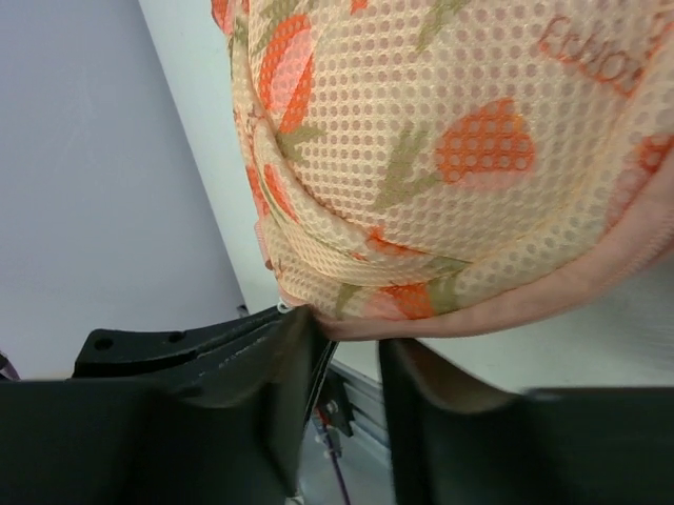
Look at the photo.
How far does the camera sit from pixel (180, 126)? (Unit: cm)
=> Pixel (180, 126) lies at roughly 69.2 centimeters from the camera.
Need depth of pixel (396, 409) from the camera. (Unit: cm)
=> The camera sees pixel (396, 409) at a depth of 8.6 centimeters.
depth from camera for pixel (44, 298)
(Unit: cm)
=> Pixel (44, 298) has a depth from the camera of 60.5 centimeters.
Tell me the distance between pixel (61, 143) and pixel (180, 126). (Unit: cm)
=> Taking depth into account, pixel (61, 143) and pixel (180, 126) are 17.5 centimeters apart.
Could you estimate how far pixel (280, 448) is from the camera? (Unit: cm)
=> The distance from the camera to pixel (280, 448) is 7.6 centimeters.
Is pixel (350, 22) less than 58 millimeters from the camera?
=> No.
